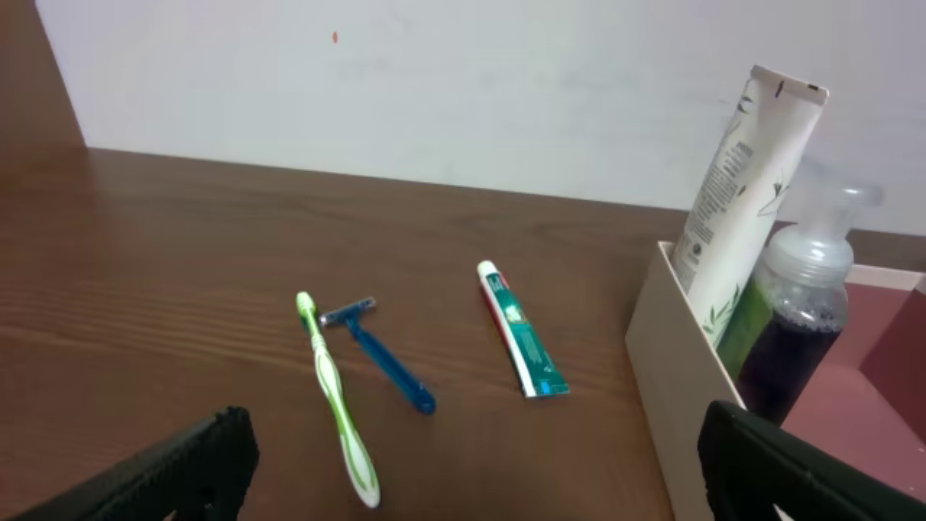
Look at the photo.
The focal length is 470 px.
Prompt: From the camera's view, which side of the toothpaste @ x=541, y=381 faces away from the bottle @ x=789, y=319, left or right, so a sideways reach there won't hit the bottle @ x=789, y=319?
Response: left

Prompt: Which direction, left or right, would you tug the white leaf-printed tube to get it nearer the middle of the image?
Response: left

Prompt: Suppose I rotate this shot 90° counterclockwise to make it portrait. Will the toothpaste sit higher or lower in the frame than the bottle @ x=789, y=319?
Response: lower

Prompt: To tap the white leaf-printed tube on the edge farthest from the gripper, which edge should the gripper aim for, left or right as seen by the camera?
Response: right

